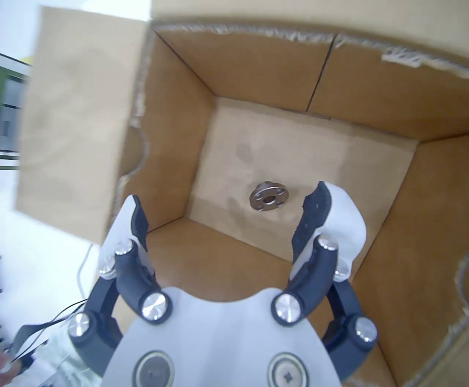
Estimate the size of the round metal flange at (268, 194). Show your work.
Actual size ≈ 5.4 cm
Endpoints: (249, 198), (288, 192)
Size in pixels = √((288 − 249)² + (198 − 192)²) = 39 px
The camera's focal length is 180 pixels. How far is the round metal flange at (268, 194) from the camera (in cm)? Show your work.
Distance = focal length × actual size / size in pixels = 180 × 5.4 / 39 = 24.9 cm
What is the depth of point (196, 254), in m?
0.225
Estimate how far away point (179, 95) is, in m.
0.204
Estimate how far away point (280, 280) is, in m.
0.219
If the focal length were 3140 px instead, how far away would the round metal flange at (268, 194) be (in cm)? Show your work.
Distance = focal length × actual size / size in pixels = 3140 × 5.4 / 39 = 434.8 cm
